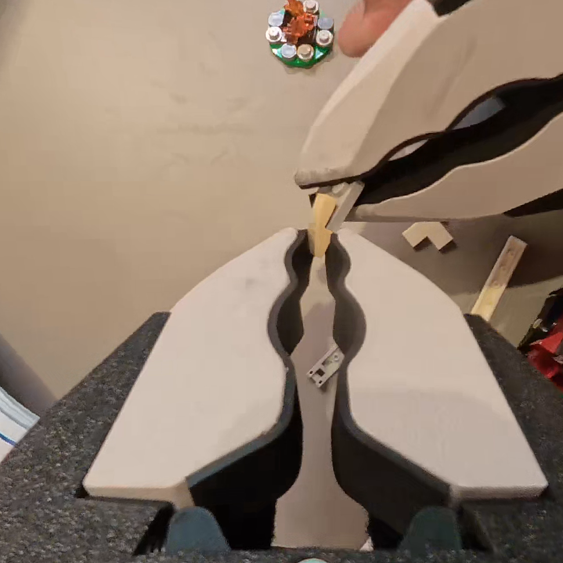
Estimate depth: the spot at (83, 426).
7 cm
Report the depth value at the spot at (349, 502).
19 cm
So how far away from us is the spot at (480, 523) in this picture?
6 cm
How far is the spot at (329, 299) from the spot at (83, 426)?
14 cm
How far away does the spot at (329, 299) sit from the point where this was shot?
21 cm
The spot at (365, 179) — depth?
13 cm
